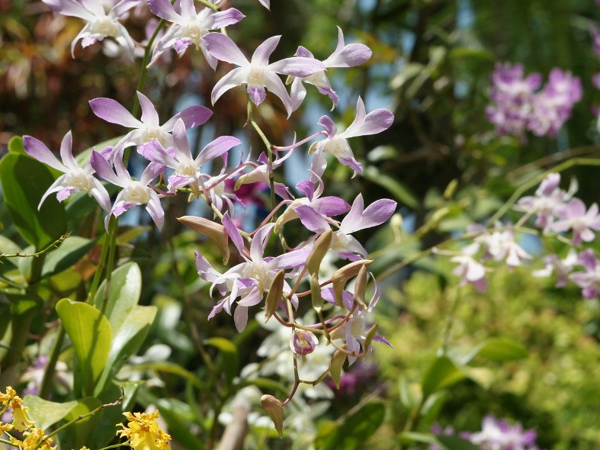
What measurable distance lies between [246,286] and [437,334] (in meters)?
4.12

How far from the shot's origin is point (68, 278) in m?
1.20

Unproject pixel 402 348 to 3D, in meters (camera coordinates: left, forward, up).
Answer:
(-0.51, 5.25, -0.61)

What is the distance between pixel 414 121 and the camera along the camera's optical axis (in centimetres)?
197

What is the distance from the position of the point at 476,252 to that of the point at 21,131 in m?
3.37

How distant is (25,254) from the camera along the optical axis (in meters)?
0.96

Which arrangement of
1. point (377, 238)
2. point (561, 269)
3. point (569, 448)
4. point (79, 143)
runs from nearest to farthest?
point (561, 269)
point (377, 238)
point (569, 448)
point (79, 143)

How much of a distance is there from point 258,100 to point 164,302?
38.3 inches

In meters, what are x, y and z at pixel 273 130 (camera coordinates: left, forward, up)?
(0.09, 3.64, 0.32)

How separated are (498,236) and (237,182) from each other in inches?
21.9

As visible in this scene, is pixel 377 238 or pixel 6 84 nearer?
pixel 377 238

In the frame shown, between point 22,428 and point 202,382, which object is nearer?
point 22,428

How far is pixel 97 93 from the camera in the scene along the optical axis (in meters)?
3.51

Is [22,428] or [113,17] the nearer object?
[22,428]

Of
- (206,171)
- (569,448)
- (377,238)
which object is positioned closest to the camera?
(206,171)

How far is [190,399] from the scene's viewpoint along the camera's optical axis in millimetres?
1520

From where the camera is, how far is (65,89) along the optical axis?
439cm

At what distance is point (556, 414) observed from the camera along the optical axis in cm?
341

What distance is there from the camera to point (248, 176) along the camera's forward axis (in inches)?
32.7

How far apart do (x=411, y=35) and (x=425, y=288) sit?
3.44 meters

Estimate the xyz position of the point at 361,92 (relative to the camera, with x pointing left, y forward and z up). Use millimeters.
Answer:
(-126, 2157, 269)

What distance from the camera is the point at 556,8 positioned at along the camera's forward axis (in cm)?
398

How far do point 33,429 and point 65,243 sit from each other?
1.20 ft
